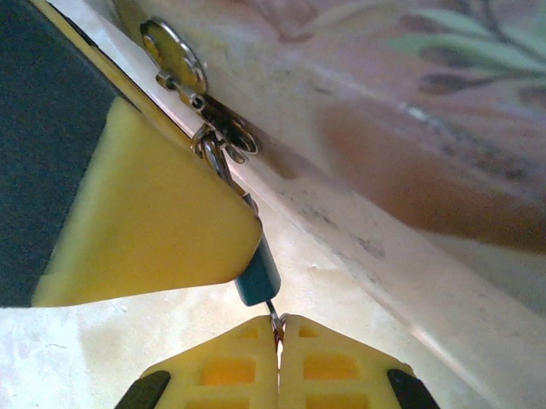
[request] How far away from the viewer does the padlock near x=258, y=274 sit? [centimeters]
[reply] 8.1 cm
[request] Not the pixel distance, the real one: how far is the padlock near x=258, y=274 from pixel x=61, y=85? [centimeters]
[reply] 5.5 cm
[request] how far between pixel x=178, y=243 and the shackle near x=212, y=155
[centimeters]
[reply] 2.2 cm
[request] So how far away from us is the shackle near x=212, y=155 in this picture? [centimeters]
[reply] 7.5 cm
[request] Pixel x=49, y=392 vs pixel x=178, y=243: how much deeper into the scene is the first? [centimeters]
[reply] 8.8 cm
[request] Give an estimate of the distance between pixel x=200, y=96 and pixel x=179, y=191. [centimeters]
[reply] 2.5 cm
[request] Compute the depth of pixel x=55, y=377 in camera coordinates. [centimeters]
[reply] 15.4 cm
